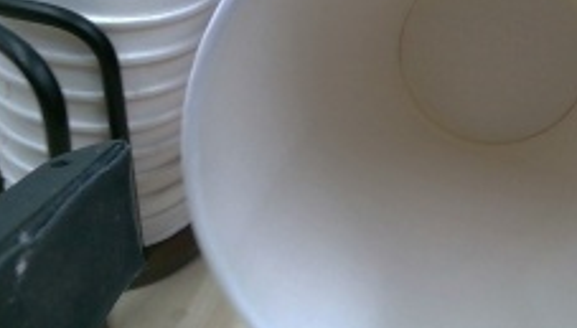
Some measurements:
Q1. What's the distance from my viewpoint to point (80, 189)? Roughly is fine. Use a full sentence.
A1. Point (80, 189) sits 74 mm from the camera.

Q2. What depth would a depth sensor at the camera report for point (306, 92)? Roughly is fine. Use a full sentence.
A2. In this image, the depth of point (306, 92) is roughly 113 mm.

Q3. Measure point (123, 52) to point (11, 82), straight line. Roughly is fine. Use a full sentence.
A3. From point (123, 52) to point (11, 82) it is 43 mm.

